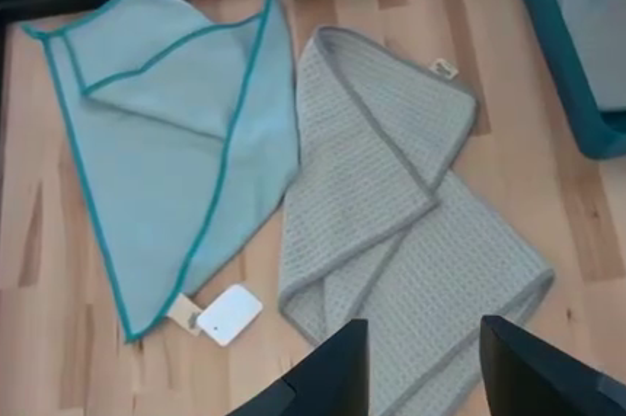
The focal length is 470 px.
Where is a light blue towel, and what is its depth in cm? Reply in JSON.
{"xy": [175, 82], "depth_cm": 47.2}
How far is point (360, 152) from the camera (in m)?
0.445
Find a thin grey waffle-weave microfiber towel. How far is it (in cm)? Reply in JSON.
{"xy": [405, 258], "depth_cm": 42.1}
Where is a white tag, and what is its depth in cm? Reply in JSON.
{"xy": [233, 310], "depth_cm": 41.6}
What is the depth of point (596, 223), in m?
0.418
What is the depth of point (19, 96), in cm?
48.6
